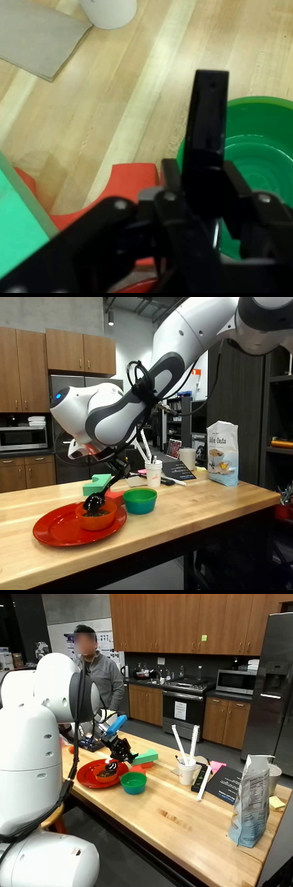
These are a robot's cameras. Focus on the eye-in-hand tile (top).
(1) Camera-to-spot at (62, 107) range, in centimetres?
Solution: 34.2
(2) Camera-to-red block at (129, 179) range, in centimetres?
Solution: 25.9
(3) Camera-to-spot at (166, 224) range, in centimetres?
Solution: 10.2
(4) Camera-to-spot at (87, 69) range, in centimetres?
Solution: 35.6
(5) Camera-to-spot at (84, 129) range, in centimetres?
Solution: 32.8
